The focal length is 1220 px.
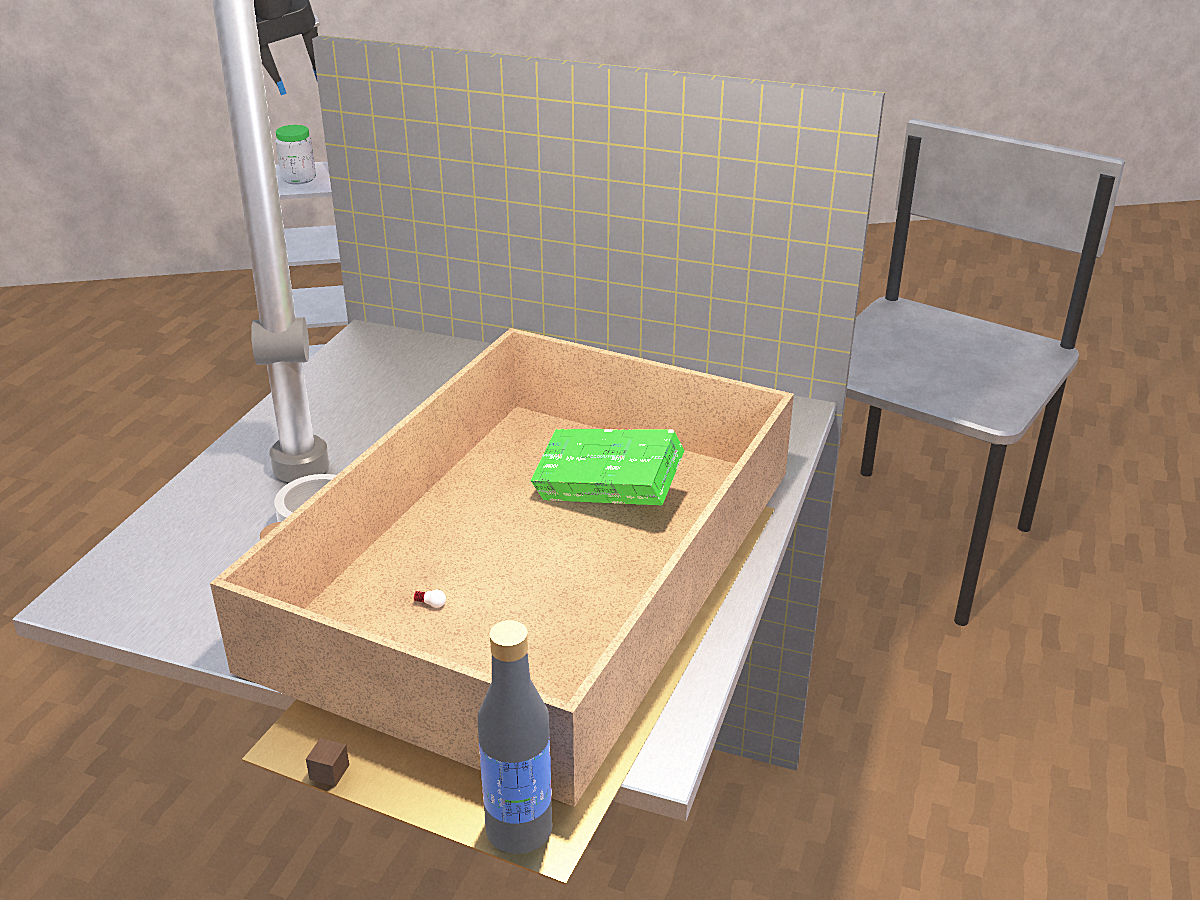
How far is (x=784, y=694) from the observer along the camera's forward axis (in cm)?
204.5

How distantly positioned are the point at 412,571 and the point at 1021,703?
4.473 ft

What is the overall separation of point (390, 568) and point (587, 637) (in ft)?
0.840

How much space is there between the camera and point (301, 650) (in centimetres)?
118.5

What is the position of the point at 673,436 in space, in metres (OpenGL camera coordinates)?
(0.087, 0.016, -1.447)

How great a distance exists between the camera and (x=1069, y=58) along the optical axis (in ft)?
13.004

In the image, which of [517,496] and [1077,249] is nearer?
[517,496]

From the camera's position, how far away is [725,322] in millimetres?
1715

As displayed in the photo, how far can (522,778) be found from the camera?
1021 mm

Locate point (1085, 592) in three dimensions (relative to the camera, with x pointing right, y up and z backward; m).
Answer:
(1.008, -0.296, -2.532)

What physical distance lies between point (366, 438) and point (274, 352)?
0.740ft

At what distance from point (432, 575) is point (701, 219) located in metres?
0.615

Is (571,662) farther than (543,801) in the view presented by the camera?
Yes

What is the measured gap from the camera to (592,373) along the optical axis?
161.3cm

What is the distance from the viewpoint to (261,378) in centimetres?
327.6

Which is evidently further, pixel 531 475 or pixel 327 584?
pixel 531 475

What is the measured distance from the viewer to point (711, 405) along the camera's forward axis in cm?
155.4
